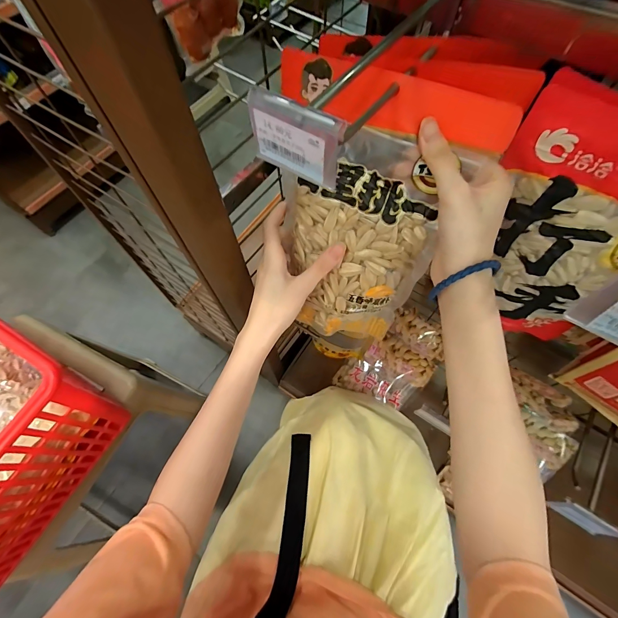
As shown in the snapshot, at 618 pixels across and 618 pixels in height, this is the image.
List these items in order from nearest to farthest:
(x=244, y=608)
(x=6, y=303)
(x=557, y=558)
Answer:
(x=244, y=608), (x=557, y=558), (x=6, y=303)

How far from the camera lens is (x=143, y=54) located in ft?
0.53

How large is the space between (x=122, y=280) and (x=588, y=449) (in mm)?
1338

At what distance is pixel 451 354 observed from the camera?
26.3 centimetres

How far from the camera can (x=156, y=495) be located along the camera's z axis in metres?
0.32

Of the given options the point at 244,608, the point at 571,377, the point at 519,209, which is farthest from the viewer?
the point at 244,608

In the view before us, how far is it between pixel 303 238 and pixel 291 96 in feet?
0.39

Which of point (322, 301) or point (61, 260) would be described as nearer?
point (322, 301)

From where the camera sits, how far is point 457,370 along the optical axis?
0.848 ft

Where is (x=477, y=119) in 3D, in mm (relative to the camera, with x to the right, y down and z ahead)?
(117, -131, 222)

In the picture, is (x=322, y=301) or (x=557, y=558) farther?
(x=557, y=558)

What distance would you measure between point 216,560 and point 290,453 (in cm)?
20.0

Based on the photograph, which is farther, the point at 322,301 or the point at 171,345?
the point at 171,345

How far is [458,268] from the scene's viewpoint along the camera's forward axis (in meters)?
0.23

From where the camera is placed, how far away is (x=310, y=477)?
49.5cm

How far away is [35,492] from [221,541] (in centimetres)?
29.4

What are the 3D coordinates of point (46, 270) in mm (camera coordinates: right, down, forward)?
(-893, -131, 1089)

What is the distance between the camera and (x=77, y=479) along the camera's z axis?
1.309 ft

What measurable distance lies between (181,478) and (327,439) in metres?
0.26

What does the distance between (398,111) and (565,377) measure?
0.995ft

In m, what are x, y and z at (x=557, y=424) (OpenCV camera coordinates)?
(0.506, 0.235, 0.652)

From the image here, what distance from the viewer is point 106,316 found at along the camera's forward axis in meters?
1.00

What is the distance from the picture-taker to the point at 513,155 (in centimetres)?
25.1
